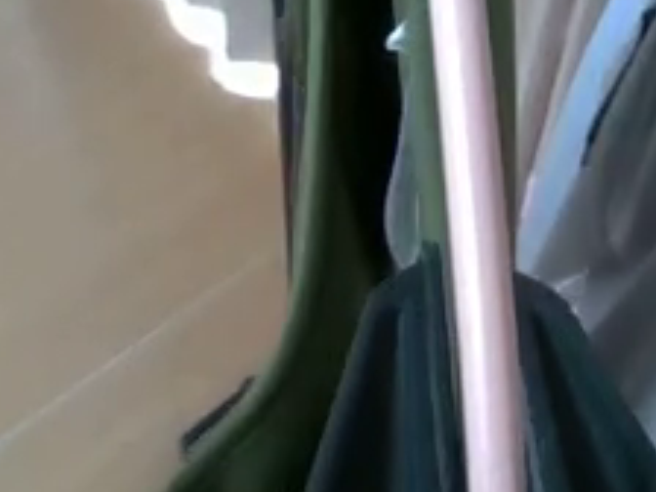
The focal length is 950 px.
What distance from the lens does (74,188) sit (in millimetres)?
1417

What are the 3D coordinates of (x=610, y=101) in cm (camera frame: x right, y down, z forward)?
(14.6, -7.4, 49.0)

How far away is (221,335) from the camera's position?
4.137 ft

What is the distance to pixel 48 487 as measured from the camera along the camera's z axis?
115.2 cm

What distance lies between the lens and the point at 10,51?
5.187 ft

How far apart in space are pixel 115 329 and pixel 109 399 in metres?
0.10

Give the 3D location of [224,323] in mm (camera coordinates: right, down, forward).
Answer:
(-135, 106, 1272)

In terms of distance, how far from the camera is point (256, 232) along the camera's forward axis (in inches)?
53.04

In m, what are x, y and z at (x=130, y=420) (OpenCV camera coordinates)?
(-0.246, 0.222, 1.200)

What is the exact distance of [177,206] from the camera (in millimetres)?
1385

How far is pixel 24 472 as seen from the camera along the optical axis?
3.821 feet

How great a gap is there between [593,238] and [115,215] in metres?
0.95

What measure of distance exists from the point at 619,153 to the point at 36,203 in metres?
1.08

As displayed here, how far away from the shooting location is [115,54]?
5.092 feet

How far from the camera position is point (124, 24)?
5.176 feet
